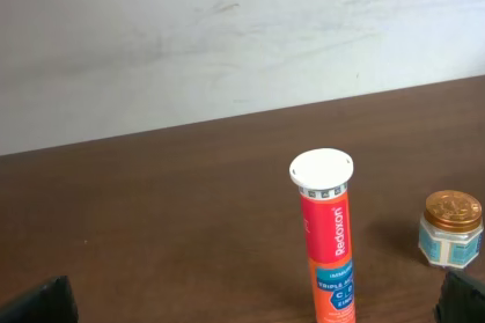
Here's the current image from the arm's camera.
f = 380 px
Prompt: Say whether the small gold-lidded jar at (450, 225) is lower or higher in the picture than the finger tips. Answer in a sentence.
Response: In the picture, the small gold-lidded jar at (450, 225) appears higher than the finger tips.

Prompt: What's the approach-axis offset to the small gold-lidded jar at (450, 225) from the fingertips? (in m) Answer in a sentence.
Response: The along-axis distance from the fingertips to the small gold-lidded jar at (450, 225) works out to 0.153 meters.

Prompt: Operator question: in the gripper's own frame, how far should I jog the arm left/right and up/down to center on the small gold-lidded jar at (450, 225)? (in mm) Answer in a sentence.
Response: Aligning the claw with the small gold-lidded jar at (450, 225) in the gripper's frame takes 139 millimeters to the right and 90 millimeters down.

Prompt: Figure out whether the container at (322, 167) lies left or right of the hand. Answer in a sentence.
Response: For alignment with the container at (322, 167), the direction of travel is right.

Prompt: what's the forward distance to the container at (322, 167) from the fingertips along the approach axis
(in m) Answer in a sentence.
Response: The remaining forward travel before the fingers are even with the container at (322, 167) is 0.107 meters.

